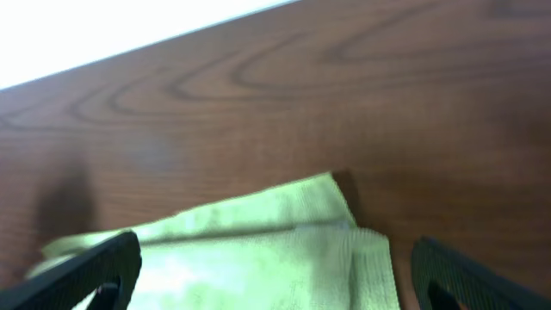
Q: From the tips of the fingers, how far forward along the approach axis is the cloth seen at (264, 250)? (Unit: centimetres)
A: 7.5 cm or so.
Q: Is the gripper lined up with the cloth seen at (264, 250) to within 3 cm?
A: no
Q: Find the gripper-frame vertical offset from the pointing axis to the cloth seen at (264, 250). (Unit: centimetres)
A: Go 6.8 cm down.
